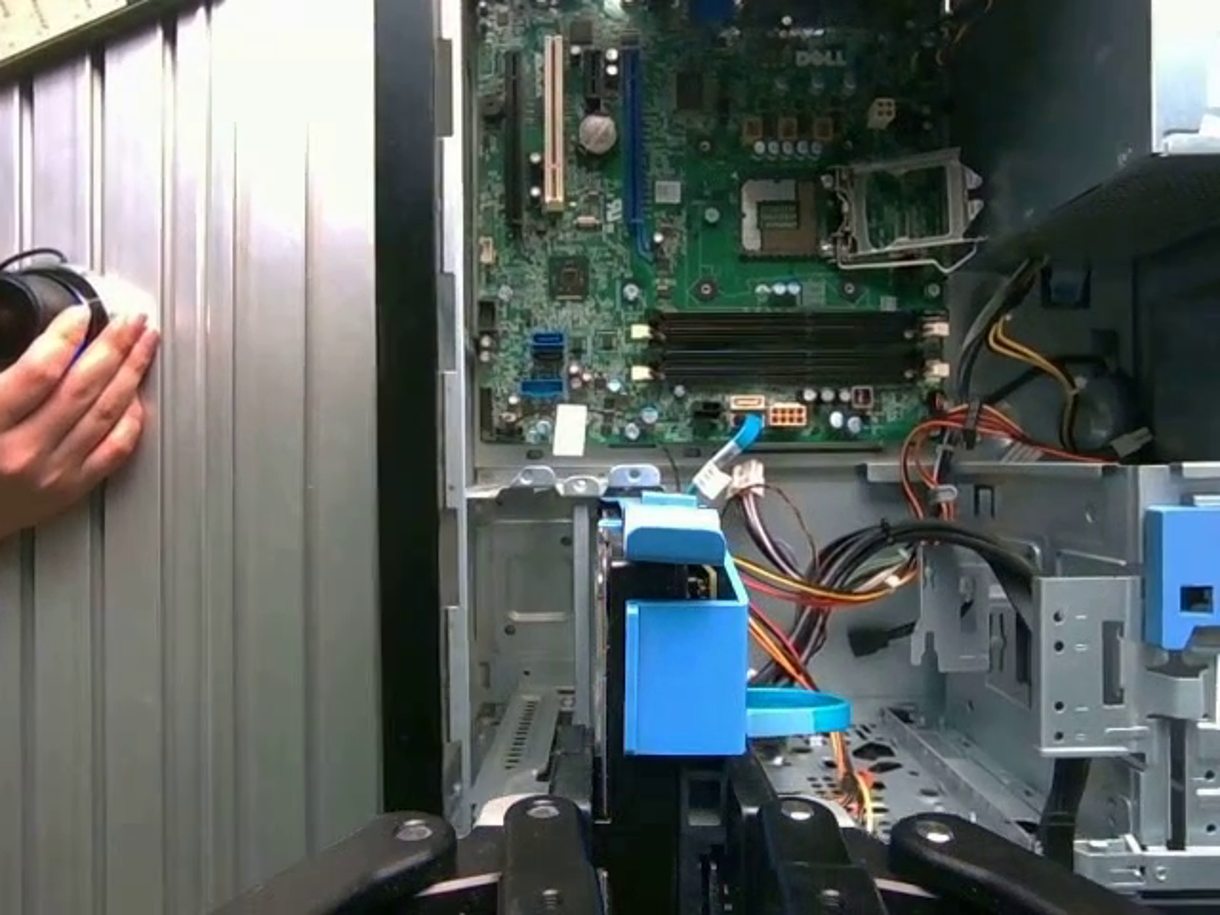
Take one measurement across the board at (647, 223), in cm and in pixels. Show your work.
Real size ≈ 24.0 cm
Edges: (477, 223), (946, 223)
Size in the image = 946 - 477 = 469 px
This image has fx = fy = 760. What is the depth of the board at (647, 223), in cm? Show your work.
Depth = focal length × real size / size in the image = 760 × 24.0 / 469 = 38.9 cm
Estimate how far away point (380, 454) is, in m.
0.236
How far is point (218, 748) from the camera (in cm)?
41.4
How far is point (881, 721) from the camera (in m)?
0.399
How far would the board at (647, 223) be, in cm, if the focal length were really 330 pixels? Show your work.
Depth = focal length × real size / size in the image = 330 × 24.0 / 469 = 16.9 cm
